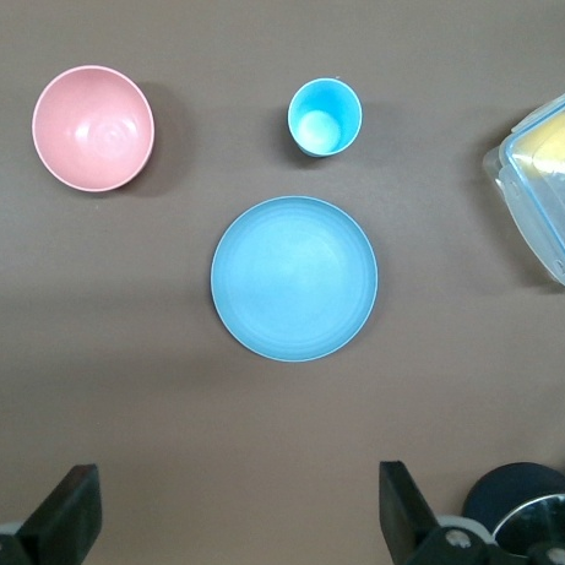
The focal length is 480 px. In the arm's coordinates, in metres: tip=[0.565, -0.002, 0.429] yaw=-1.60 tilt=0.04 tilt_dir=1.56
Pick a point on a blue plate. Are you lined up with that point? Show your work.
Blue plate: pixel (295, 272)
Going straight down, the gripper lands at: (274, 303)
Error right in the picture: about 0.027 m
Error up in the picture: about 0.038 m
Picture right, in the arm's axes = (cos(yaw), sin(yaw)) = (cos(-1.60), sin(-1.60)) = (-0.029, -1.000)
Picture up, in the arm's axes = (-sin(yaw), cos(yaw)) = (1.000, -0.029)
Move = error right * picture right + error up * picture up = 0.027 * (-0.029, -1.000) + 0.038 * (1.000, -0.029) = (0.037, -0.028) m
New position = tip + move = (0.565, -0.002) + (0.037, -0.028) = (0.602, -0.030) m
Length of the move = sqrt(0.037^2 + (-0.028)^2) = 0.046 m
Lined up (within 0.02 m)? 0.046 >= 0.02, so no
